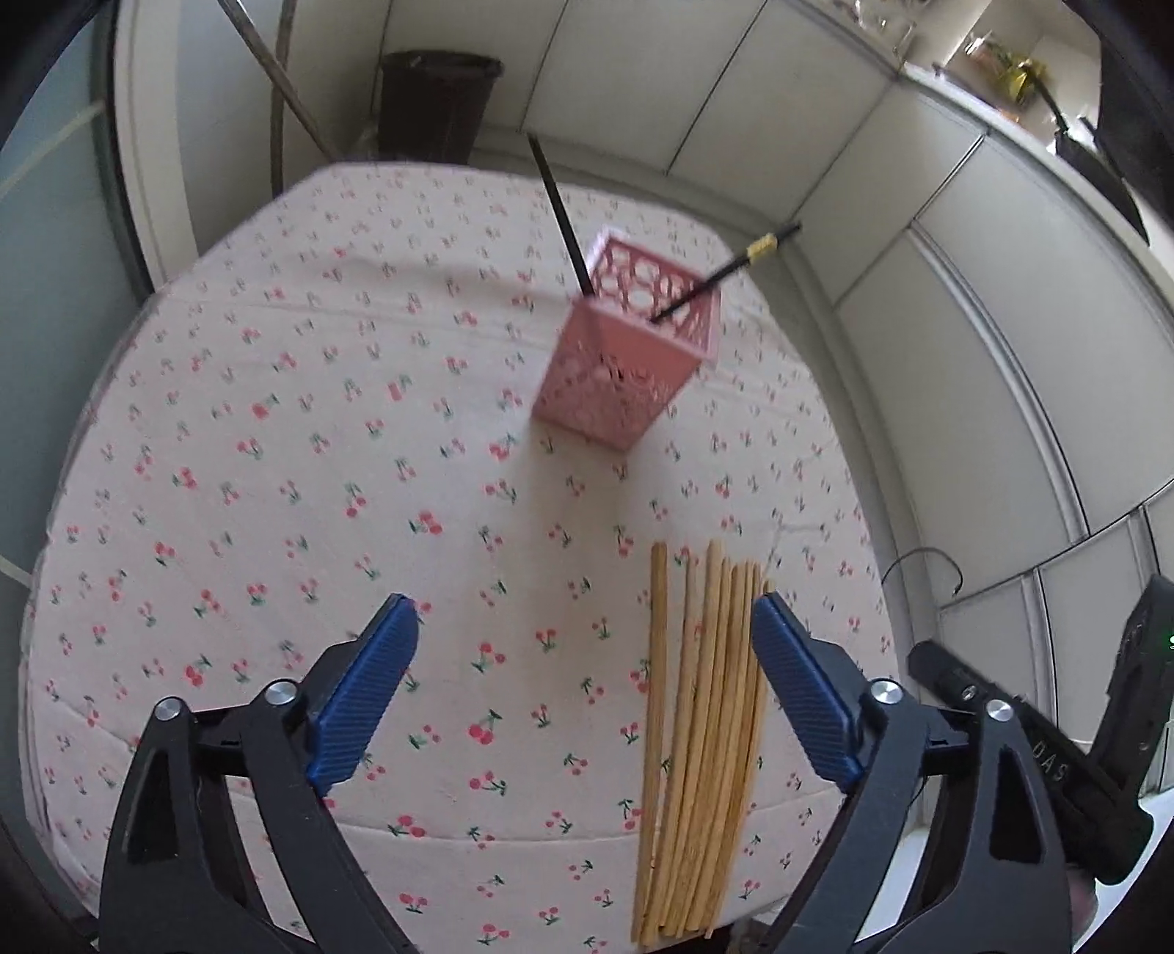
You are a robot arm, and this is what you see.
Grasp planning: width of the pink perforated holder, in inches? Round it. 3
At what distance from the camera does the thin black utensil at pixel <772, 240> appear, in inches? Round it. 9
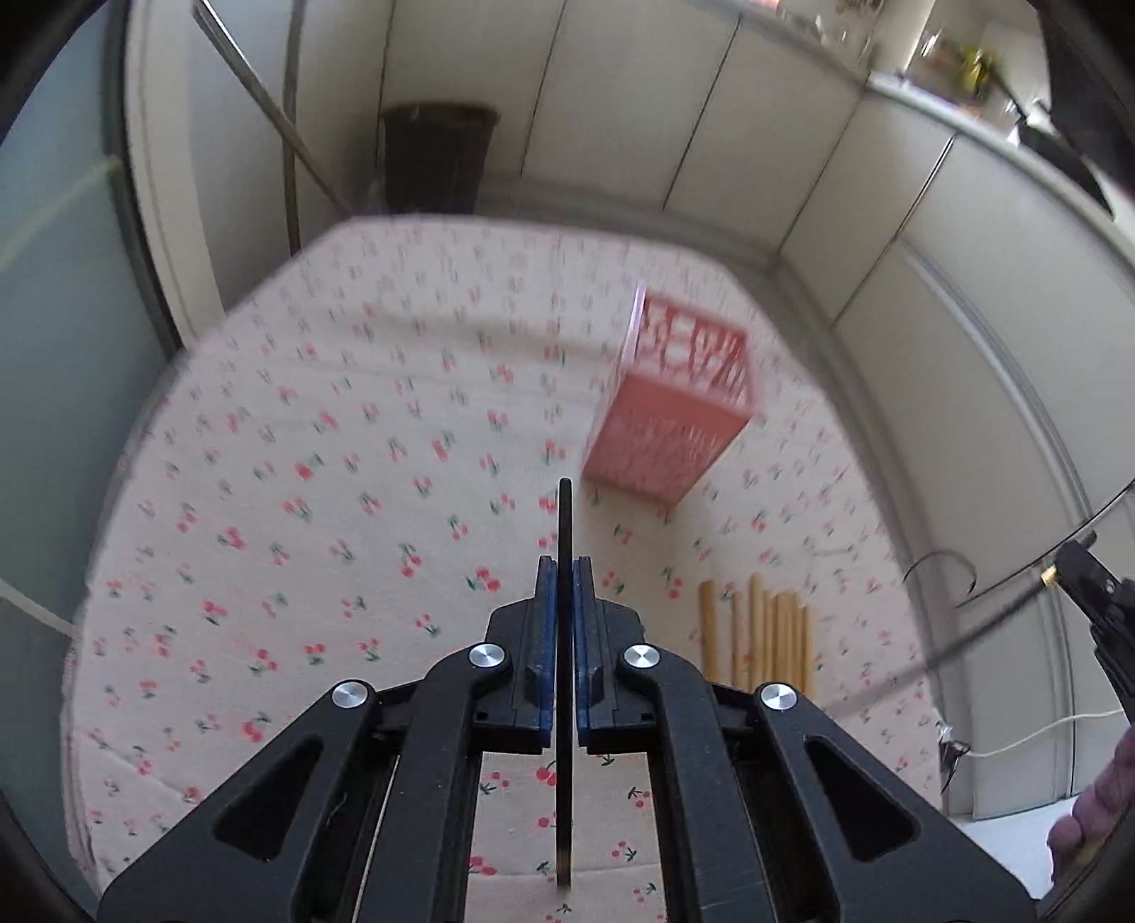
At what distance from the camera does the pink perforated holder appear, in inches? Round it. 8
